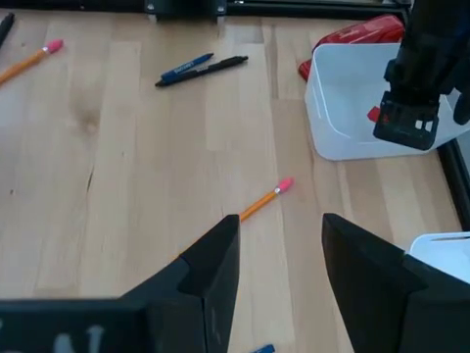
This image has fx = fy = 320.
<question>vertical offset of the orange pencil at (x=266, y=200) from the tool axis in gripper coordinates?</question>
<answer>down by 11.7 cm</answer>
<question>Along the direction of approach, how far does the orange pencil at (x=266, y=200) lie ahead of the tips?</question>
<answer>27.3 cm</answer>
